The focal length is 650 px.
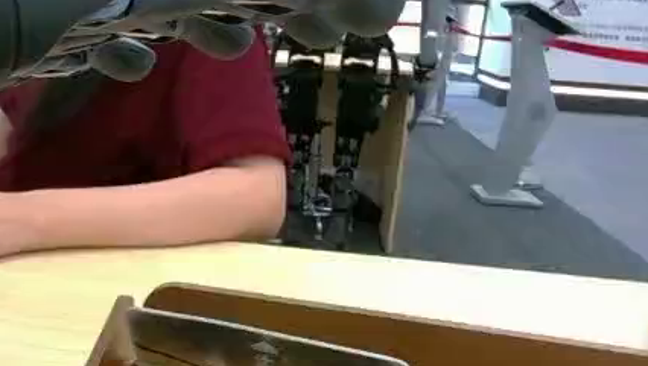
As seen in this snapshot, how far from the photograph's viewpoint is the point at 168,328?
12.4 cm

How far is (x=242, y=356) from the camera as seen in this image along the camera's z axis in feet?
0.420

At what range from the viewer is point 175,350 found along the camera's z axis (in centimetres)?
13.0

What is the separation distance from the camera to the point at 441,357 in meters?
0.161

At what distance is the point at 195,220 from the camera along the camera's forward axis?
561mm

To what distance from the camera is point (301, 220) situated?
94.27 inches

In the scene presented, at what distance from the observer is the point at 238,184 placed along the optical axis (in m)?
0.599
